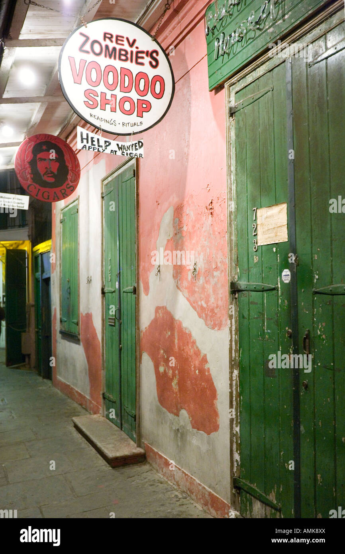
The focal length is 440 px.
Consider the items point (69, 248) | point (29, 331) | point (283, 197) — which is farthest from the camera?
point (29, 331)

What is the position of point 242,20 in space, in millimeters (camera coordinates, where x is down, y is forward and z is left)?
(-1720, 2934, -466)

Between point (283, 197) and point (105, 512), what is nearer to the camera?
point (283, 197)

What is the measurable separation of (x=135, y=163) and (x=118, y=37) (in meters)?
1.61

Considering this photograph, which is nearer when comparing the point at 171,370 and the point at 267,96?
the point at 267,96

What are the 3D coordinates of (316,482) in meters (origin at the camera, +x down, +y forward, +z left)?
(1.11, 2.35, -0.78)

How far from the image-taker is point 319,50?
2348 millimetres

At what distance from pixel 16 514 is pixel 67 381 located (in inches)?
169

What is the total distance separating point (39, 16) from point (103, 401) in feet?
14.7

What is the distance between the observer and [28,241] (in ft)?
42.9

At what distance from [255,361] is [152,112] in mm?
2007

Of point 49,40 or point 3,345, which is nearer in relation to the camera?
point 49,40

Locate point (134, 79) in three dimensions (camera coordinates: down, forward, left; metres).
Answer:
(-1.49, 3.30, 0.29)

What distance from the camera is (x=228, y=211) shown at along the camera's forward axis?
3131 mm

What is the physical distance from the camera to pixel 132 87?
327 centimetres

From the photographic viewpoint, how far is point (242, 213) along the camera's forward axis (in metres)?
3.01

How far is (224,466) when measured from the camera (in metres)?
3.16

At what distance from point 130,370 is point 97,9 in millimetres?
3671

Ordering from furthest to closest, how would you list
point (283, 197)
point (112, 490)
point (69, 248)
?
point (69, 248) → point (112, 490) → point (283, 197)

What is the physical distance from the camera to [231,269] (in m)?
3.08

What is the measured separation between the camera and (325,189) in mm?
2320

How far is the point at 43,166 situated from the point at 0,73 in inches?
49.1

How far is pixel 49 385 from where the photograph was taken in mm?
8820
